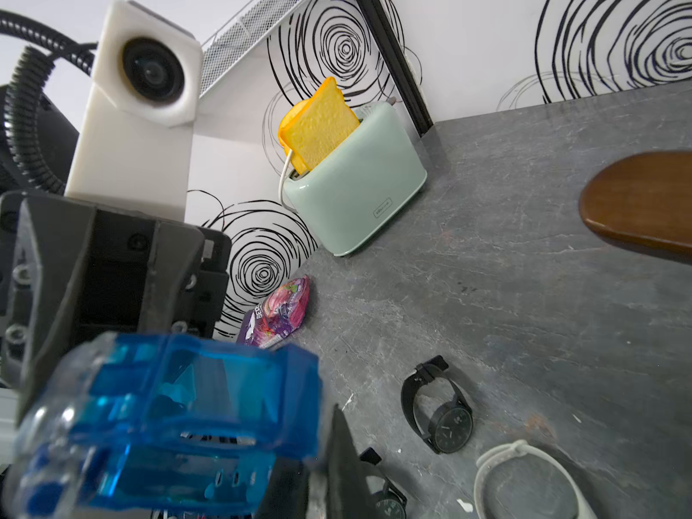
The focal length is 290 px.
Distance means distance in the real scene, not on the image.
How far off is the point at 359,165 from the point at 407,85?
37.0cm

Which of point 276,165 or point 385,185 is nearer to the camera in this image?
point 385,185

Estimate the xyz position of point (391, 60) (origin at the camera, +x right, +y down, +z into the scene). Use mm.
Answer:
(102, -430, 686)

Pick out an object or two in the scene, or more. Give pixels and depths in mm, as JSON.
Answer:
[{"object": "watch", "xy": [452, 428], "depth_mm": 256}]

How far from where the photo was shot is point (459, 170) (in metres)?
0.54

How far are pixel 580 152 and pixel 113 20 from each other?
501mm

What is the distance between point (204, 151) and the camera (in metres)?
0.55

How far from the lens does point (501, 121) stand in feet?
1.85

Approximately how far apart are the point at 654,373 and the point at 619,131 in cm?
30.1

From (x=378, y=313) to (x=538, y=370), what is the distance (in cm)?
19.0

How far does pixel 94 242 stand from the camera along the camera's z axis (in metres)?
0.10

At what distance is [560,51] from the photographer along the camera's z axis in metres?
0.49

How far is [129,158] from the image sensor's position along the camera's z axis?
0.11 meters

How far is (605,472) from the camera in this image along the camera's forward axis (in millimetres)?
213

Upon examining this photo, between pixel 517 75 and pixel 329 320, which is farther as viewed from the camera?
pixel 517 75

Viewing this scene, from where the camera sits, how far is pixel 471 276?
0.37m

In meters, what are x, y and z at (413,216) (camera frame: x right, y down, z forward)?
(0.114, -0.070, 0.520)

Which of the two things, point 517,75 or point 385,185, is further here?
point 517,75
